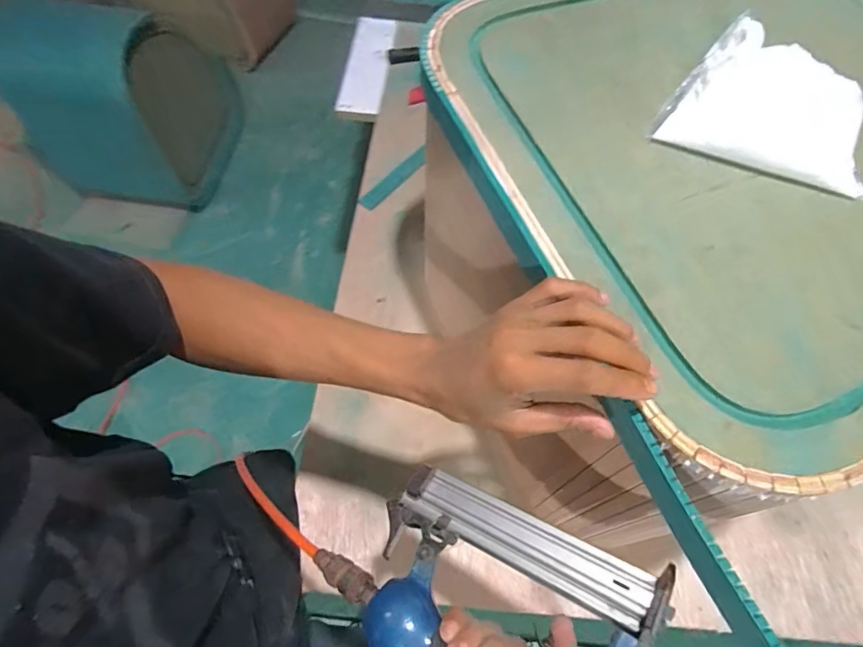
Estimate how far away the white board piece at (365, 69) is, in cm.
102.1
